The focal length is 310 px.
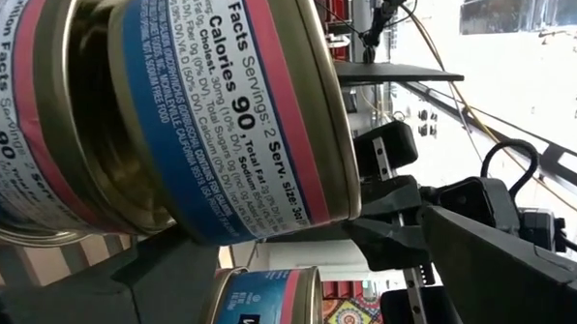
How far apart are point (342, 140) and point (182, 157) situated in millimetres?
36

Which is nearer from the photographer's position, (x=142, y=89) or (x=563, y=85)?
(x=142, y=89)

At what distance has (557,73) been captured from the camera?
2.258 m

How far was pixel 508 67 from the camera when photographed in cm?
274.6

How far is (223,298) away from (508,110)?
329.8 centimetres

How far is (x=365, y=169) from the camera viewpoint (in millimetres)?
302

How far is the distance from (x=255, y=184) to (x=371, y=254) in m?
0.191

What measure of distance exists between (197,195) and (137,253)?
0.018 m

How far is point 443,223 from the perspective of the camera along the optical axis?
0.091m

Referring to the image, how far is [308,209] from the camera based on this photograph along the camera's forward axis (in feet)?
0.264

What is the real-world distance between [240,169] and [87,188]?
38 millimetres

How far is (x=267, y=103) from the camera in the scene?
0.065 metres

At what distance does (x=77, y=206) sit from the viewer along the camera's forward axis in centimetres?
8.0

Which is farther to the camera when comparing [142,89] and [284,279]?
[284,279]

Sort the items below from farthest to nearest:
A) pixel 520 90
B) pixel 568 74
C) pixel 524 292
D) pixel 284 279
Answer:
pixel 520 90
pixel 568 74
pixel 284 279
pixel 524 292

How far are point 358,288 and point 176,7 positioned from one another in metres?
3.584

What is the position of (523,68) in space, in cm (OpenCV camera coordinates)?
(197.4, -79.0, 256.8)

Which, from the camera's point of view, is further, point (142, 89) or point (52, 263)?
point (52, 263)

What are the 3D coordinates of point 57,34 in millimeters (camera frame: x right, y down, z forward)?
(-51, -28, 70)

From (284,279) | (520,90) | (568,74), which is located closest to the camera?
(284,279)

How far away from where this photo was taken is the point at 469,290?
8.1cm

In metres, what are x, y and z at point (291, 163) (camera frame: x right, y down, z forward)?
(0.001, 0.000, 0.071)

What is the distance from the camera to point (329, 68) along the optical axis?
0.065 m
